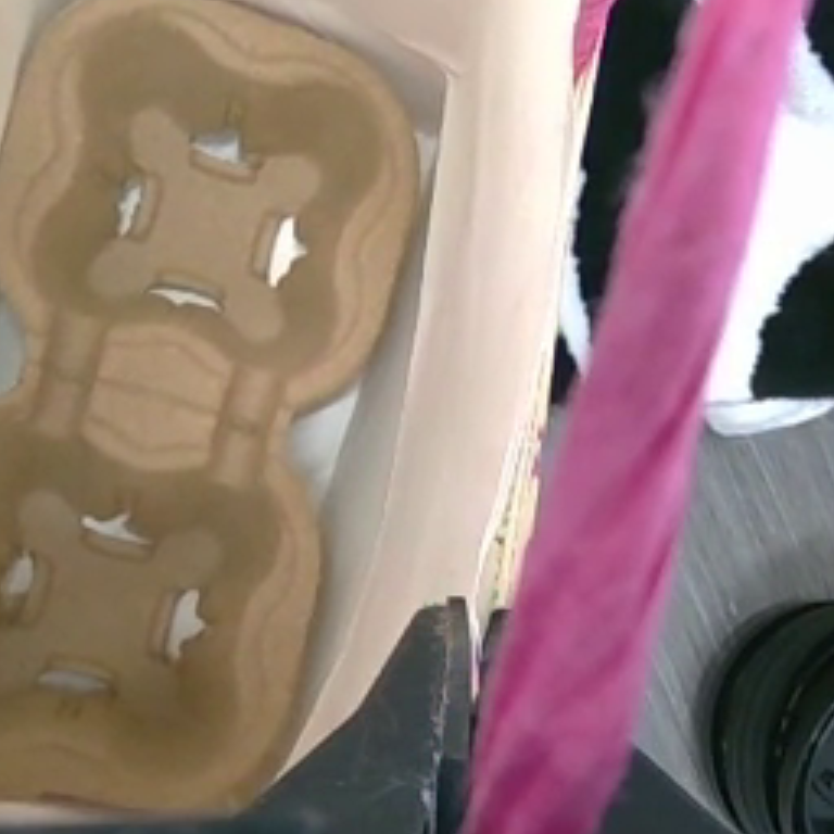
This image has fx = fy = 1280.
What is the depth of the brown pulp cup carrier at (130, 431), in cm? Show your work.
Real size ~ 19.5 cm
Opposite edges: (41, 796), (234, 9)
Size in pixels = sqrt((234 - 41)**2 + (796 - 9)**2) = 810 px
Distance = focal length * real size / size in pixels = 1280 * 19.5 / 810 = 30.8 cm
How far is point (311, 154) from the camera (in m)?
0.324
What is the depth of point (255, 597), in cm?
31.2
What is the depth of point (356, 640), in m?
0.310
